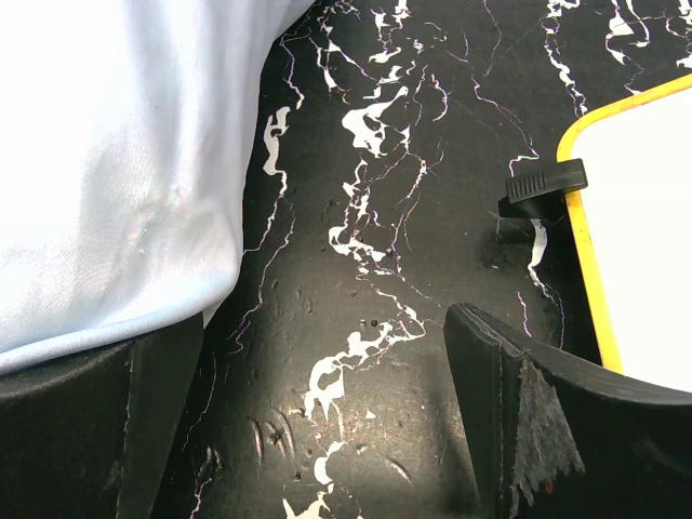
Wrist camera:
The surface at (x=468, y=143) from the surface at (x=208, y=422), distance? approximately 19 cm
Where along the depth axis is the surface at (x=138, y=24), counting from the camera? approximately 12 cm
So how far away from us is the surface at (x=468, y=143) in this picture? approximately 24 cm
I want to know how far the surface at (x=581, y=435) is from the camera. approximately 7 cm
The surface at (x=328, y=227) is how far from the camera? approximately 22 cm
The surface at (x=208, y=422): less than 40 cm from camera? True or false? true
